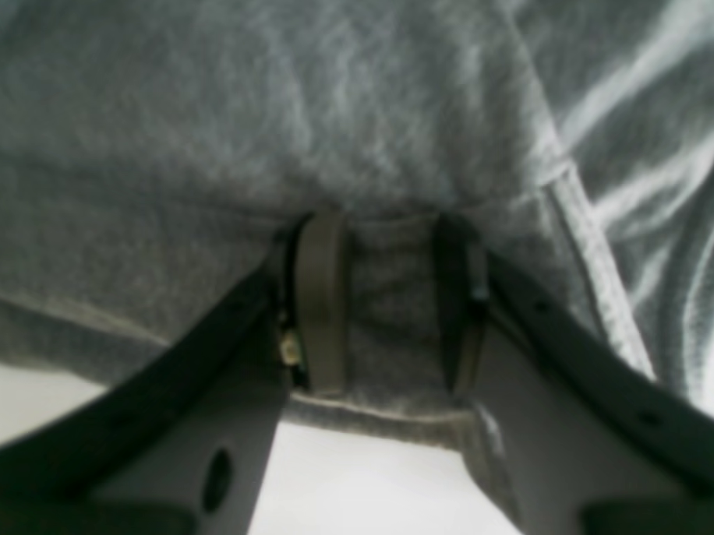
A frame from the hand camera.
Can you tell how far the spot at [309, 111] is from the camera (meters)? approximately 0.116 m
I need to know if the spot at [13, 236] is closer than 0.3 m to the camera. yes
